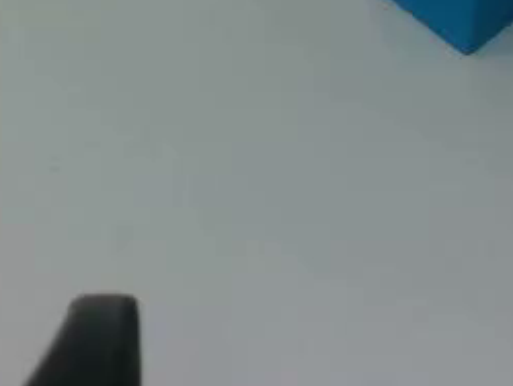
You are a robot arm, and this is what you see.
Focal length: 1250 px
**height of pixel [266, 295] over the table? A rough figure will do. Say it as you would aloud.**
zero centimetres

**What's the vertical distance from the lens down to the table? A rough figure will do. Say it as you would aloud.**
forty centimetres

